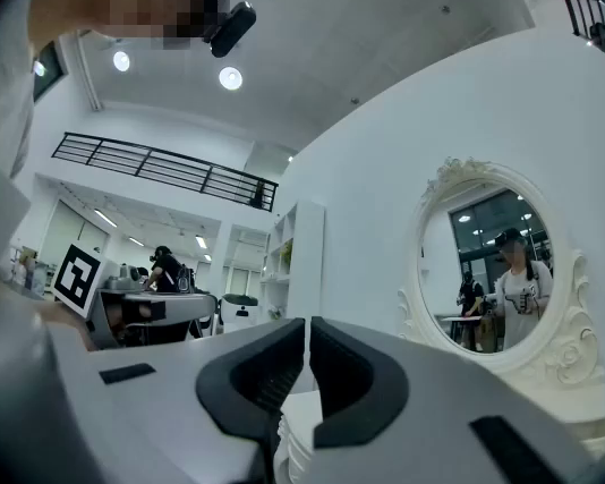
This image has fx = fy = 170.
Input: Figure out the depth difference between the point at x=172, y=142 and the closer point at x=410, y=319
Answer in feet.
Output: roughly 9.5 feet
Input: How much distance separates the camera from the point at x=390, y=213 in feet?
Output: roughly 2.6 feet
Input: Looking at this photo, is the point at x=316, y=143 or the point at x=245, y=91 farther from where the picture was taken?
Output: the point at x=245, y=91
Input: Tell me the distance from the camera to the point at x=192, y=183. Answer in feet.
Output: roughly 10.6 feet
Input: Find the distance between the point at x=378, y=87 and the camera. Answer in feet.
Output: roughly 9.8 feet
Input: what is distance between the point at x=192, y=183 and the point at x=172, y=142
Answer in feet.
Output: roughly 5.3 feet
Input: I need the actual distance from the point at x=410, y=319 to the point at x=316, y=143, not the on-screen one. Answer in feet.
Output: roughly 7.5 feet
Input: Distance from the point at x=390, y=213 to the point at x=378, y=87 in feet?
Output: roughly 14.5 feet
